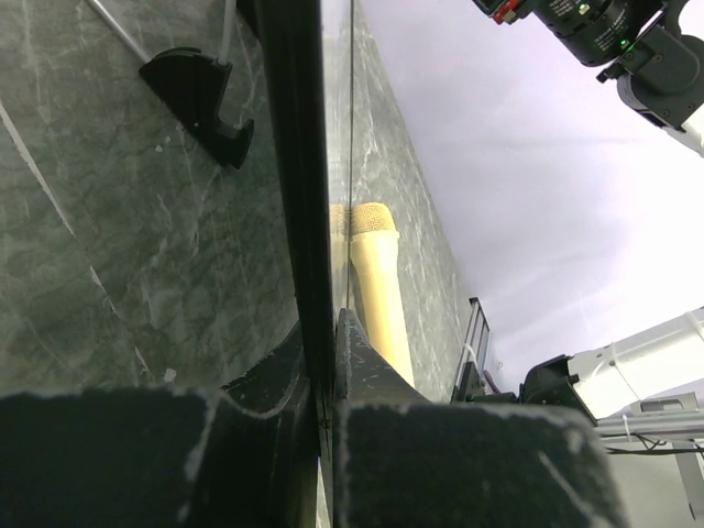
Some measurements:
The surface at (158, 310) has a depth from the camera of 20.8 centimetres.
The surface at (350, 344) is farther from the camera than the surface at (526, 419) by 7.2 centimetres.
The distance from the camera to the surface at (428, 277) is 59.9 centimetres.
